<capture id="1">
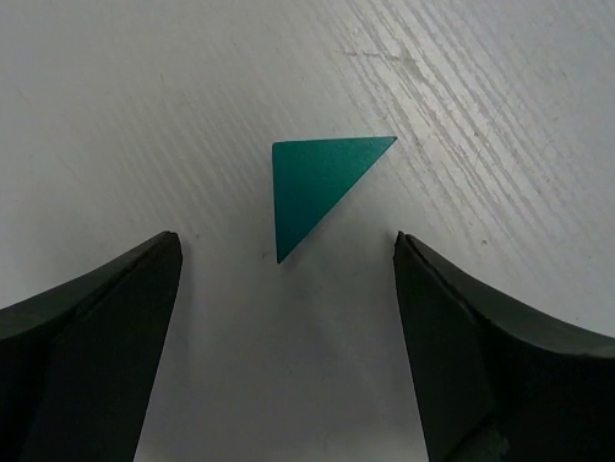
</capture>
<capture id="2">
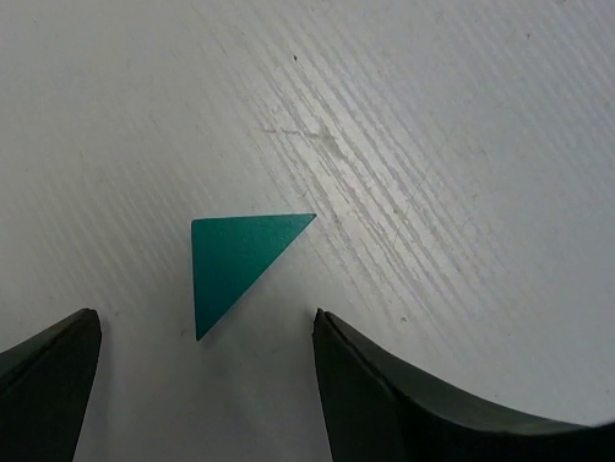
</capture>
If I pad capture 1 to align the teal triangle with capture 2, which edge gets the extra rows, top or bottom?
top

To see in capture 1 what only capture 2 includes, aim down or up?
up

